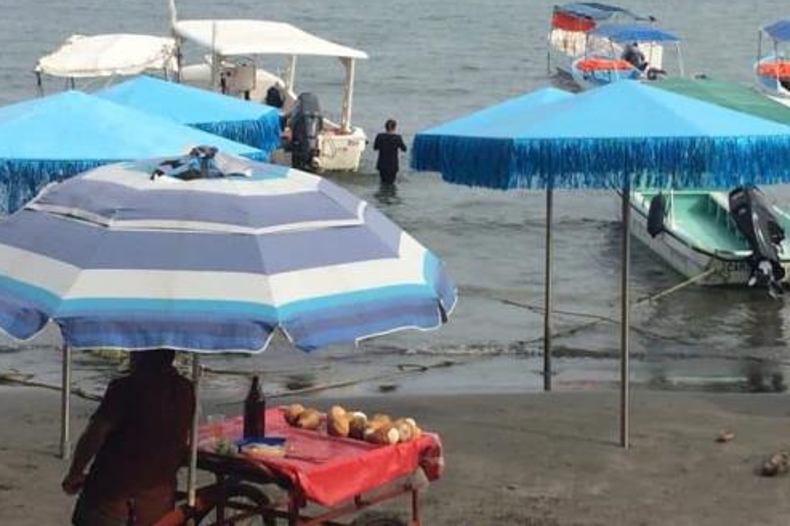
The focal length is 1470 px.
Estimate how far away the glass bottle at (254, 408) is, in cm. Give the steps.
Endpoints: (254, 375), (253, 441)
Actual span ≈ 31.2 cm
Span in pixels = √((254 − 253)² + (441 − 375)²) = 66 px
Depth = focal length × actual span / span in pixels = 1470 × 31.2 / 66 = 694.9 cm
